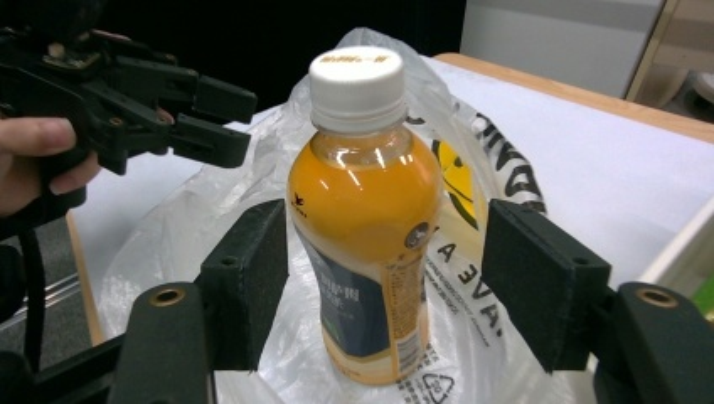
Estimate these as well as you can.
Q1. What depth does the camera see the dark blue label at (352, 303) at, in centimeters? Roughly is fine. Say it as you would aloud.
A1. fifteen centimetres

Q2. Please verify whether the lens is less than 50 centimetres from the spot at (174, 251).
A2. yes

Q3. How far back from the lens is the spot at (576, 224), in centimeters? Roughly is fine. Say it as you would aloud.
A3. twenty-seven centimetres

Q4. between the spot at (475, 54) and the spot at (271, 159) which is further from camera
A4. the spot at (475, 54)

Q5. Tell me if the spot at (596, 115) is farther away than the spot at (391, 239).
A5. yes

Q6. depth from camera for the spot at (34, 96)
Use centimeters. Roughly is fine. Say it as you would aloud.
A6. seventeen centimetres

